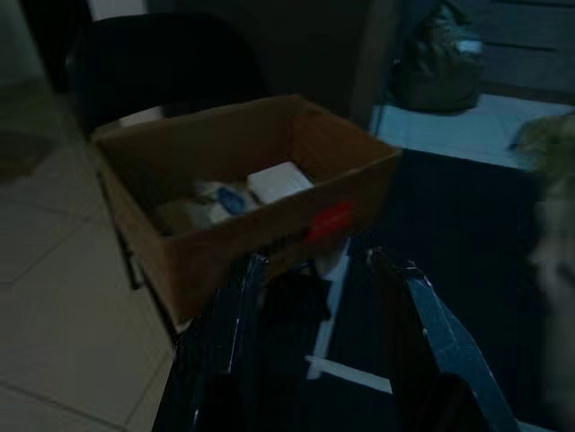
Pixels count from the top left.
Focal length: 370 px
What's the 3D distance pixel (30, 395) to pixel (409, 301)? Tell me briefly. Best guess: 104.8 cm.
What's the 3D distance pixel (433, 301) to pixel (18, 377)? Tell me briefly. Best guess: 109.2 cm.
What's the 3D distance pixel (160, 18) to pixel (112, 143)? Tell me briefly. Best guess: 32.3 cm.
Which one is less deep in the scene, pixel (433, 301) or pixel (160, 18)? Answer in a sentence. Pixel (433, 301) is closer to the camera.
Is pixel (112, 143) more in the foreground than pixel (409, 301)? No
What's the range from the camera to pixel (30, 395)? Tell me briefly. Roughly 83.2 cm from the viewpoint.
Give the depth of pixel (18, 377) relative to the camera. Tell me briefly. Estimated at 86.2 cm.
